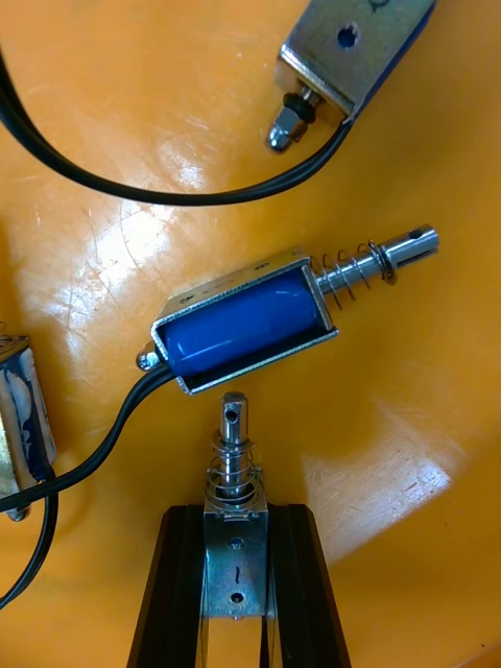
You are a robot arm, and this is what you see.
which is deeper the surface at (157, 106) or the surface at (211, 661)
surface at (211, 661)
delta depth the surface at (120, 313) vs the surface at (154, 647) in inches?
0.9
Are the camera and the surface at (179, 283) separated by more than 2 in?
Yes
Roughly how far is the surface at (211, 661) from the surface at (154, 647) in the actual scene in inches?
2.8
